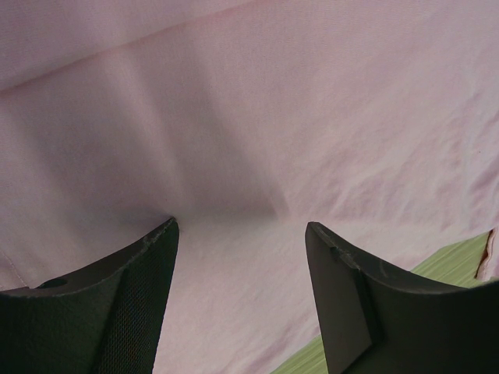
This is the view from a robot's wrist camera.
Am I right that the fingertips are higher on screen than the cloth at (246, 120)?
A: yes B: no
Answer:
B
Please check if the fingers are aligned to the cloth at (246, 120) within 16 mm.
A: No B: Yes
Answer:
A
